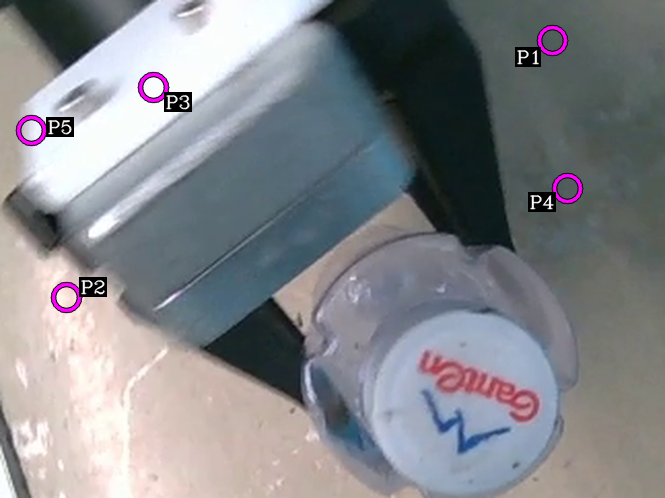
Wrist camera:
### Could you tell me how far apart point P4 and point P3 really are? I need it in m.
0.278 m

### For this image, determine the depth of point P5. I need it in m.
0.118 m

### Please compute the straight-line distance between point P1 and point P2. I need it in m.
0.248 m

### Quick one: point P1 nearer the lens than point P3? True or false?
false

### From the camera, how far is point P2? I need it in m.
0.370 m

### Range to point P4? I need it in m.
0.352 m

